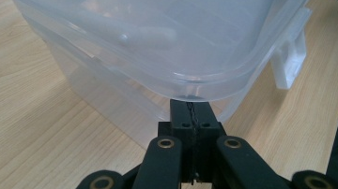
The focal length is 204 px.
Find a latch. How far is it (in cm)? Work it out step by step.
Position in the image: (290, 64)
Edges: (276, 83), (310, 9)
Apparent size = sqrt((310 - 276)^2 + (83 - 9)^2) = 81 px
Actual size ≈ 7.8 cm
Distance = focal length * actual size / apparent size = 204 * 7.8 / 81 = 19.6 cm
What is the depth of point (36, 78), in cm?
24.1
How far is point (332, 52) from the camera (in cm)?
31.9
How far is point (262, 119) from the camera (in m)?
0.239
